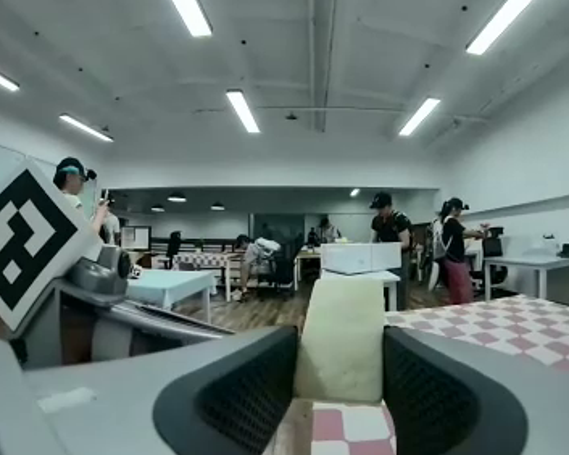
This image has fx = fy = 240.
> Is the camera more than 0.04 m away from the pale cream block? Answer in JSON.
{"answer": true}
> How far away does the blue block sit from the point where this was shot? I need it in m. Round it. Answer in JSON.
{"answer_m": null}
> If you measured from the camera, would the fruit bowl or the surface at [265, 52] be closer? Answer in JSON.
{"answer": null}
